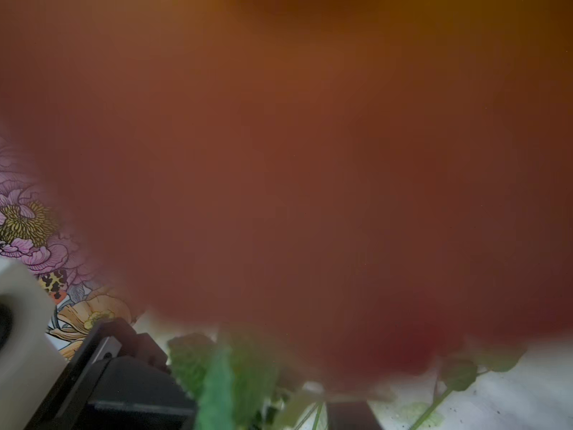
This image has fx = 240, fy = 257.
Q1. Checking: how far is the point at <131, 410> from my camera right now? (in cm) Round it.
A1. 9

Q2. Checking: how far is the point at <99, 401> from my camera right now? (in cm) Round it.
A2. 10

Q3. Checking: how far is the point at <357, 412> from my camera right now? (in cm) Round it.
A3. 6

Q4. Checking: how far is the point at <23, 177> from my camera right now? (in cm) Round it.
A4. 44

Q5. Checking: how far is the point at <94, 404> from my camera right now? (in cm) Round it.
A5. 9

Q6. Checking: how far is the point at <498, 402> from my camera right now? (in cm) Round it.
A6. 30

